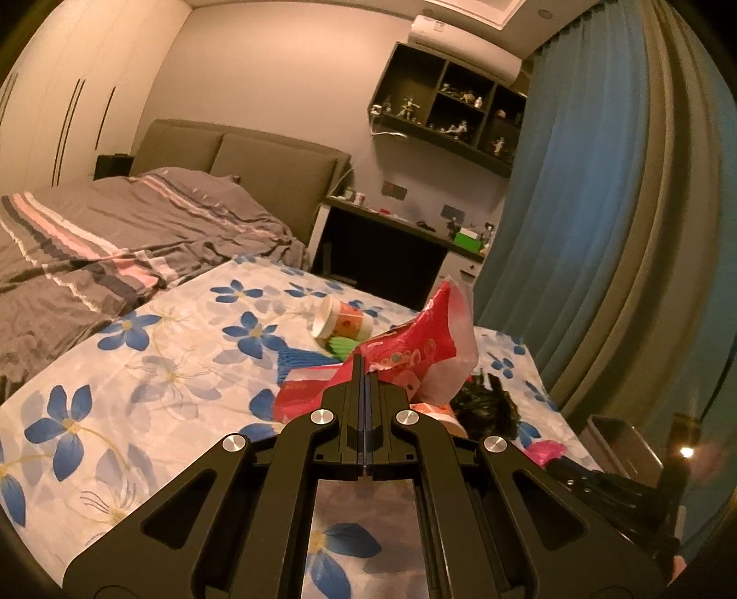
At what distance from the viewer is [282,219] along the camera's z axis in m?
1.66

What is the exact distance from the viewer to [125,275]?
1.746 feet

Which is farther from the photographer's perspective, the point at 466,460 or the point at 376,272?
the point at 376,272

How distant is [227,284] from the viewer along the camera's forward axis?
49.9cm

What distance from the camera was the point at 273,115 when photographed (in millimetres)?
1718

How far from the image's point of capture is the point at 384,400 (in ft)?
0.30

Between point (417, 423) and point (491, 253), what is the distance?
4.855 feet

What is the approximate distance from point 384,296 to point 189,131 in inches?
77.68

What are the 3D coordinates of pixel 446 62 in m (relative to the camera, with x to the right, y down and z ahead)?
(0.523, -1.512, 1.319)

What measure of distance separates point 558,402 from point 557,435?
11.92 inches

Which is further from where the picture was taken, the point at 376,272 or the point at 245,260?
the point at 376,272

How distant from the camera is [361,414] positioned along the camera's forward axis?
0.279 ft

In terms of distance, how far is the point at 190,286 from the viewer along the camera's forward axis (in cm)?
43.3

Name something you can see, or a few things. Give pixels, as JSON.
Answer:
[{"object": "grey striped duvet", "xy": [115, 230]}]

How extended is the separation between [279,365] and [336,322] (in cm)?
11.4

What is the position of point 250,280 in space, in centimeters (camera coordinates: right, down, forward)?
(-24.3, -2.9, 55.8)

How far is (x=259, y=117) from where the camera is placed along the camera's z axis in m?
1.72

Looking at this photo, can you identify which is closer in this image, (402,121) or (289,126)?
(402,121)
